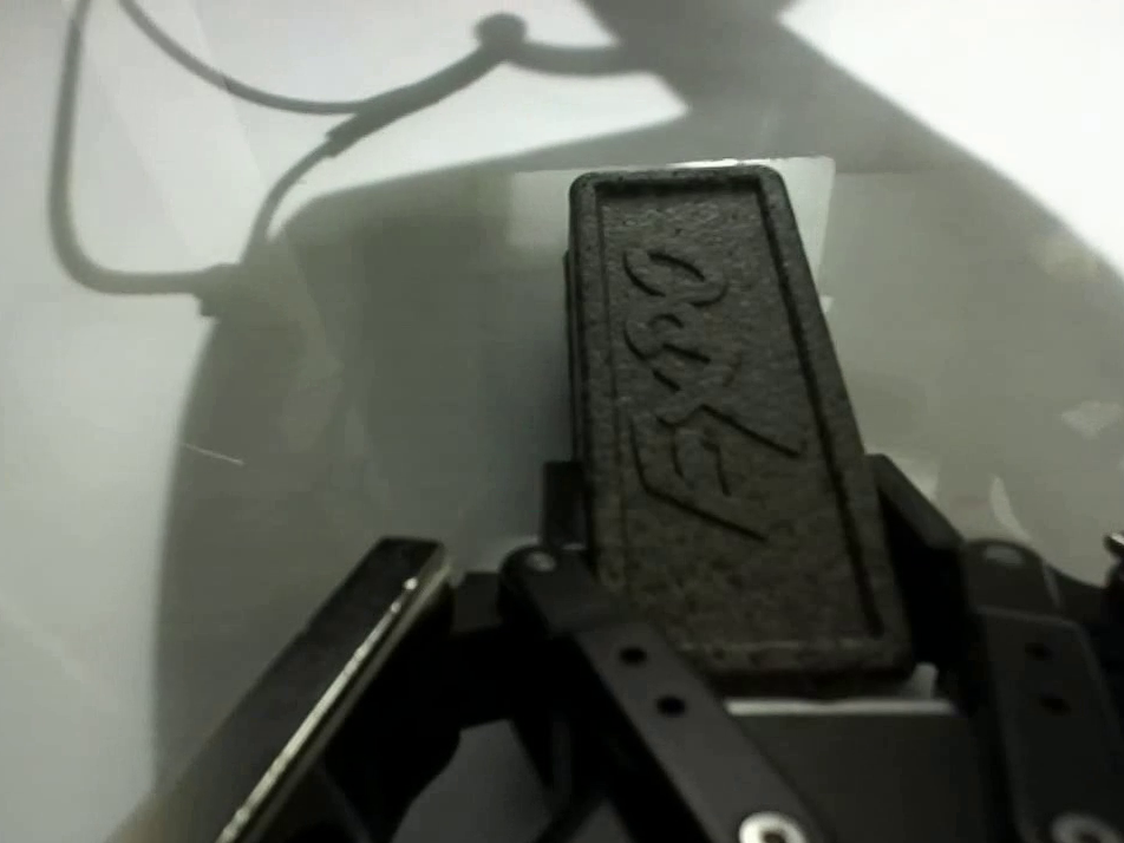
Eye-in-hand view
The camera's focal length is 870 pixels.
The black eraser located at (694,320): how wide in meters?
about 0.049m
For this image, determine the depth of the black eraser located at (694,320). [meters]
about 0.165m
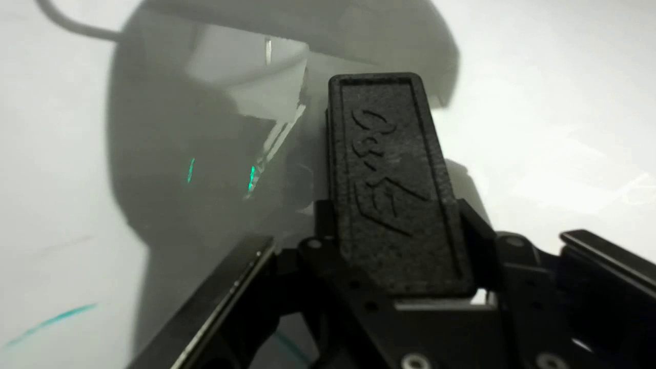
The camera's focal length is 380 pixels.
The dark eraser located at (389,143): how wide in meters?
about 0.049m
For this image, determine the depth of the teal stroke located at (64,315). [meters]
about 0.146m
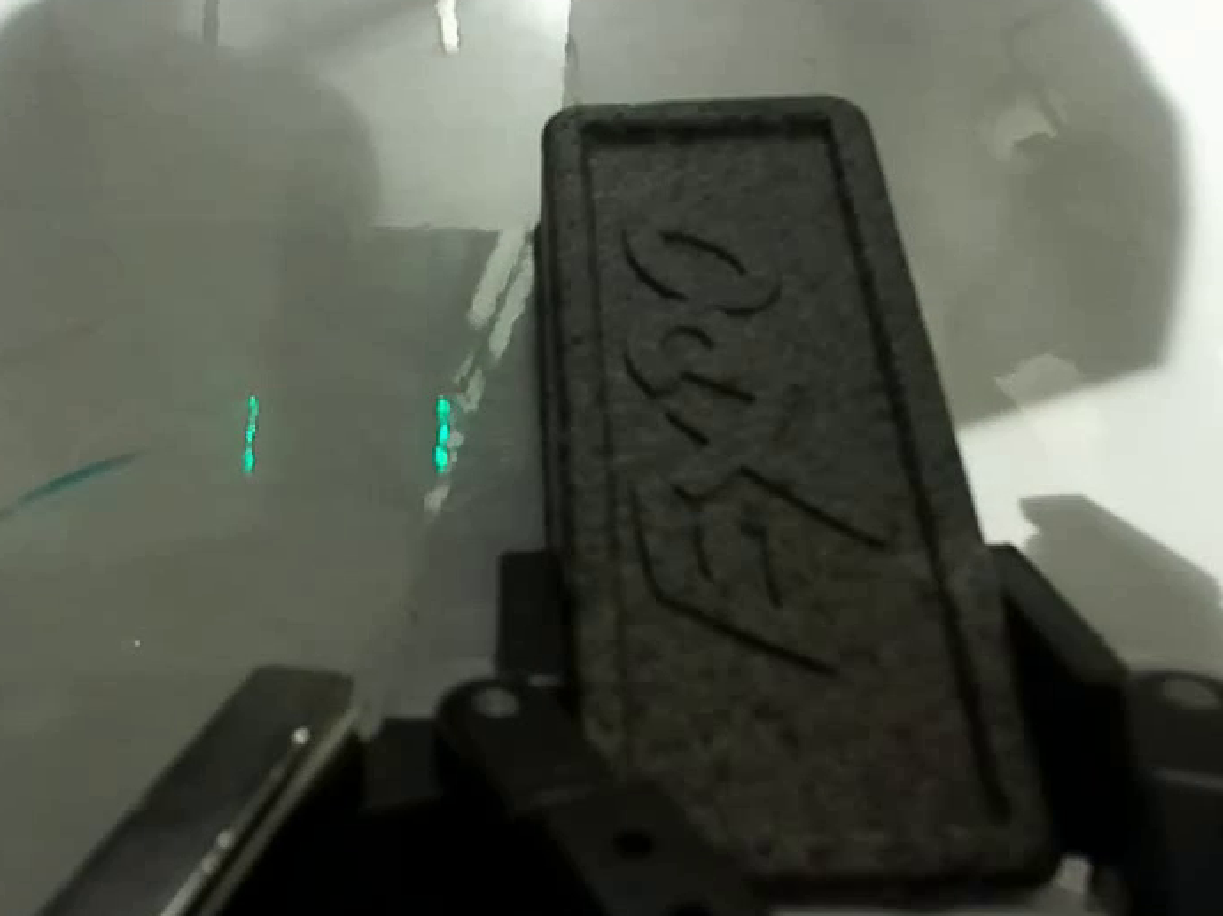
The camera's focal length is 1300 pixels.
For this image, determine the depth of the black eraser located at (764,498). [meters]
about 0.152m
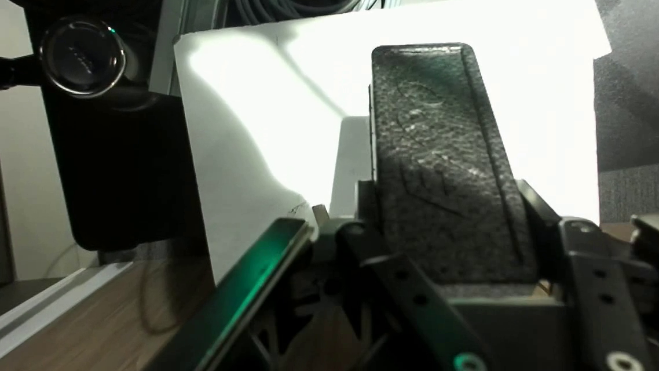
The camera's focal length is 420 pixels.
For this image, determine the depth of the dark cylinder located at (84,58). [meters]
about 0.285m
